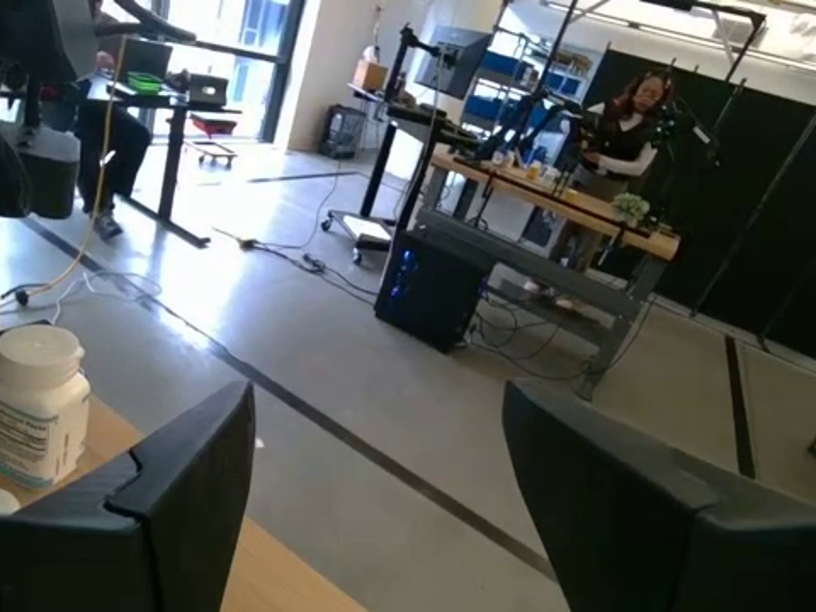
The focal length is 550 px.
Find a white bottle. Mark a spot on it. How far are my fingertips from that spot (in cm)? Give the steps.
Where the fingertips would meet: at (388, 399), depth ≈ 10.9 cm
White bottle: at (36, 388), depth ≈ 28.3 cm
Forward = object depth − fingertip depth = 28.3 − 10.9 = 17.4 cm
Right of the fingertips ≈ -16.6 cm
Down from the fingertips ≈ 2.4 cm
Distance = √(forward² + right² + down²) = √(17.4² + (-16.6)² + 2.4²) = 24.2 cm
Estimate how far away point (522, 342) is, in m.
3.110
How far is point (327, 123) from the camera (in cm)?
552.3
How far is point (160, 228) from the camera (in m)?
3.118
